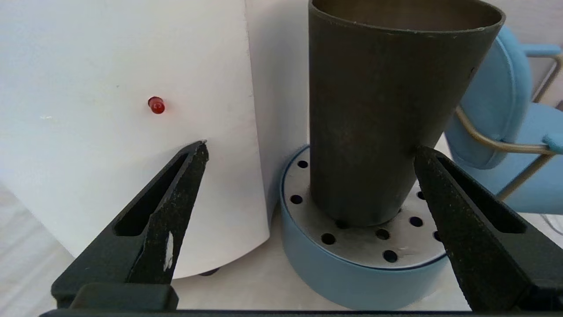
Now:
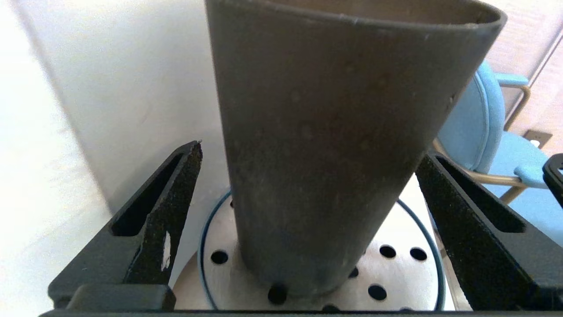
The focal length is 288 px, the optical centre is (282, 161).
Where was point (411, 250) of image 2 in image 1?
hidden
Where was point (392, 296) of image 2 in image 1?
[427, 224]
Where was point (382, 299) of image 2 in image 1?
[419, 226]
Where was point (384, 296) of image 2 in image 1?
[421, 224]
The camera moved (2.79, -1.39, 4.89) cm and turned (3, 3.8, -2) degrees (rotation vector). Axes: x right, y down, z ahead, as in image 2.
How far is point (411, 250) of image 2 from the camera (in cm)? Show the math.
Match in image 1: hidden, so can't triangulate
Depth ≈ 16.9 cm
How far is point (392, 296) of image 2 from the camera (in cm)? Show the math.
Match in image 1: (427, 224)
Lens distortion: small
With the camera's turn undone = (427, 224) rotated by (-3, -3.8, 2) degrees = (403, 242)
Parallax in y = 242 - 296 = -54 px
Pixels from centre = 242 - 161 = 81 px
Depth = (focal length * move down - pixels from centre * move ahead) / parallax = (288 * (-1.39) - 81 * 4.89) / (-54) = (-400.32 - 396.09) / (-54) = -796.41 / (-54) = 14.7 cm
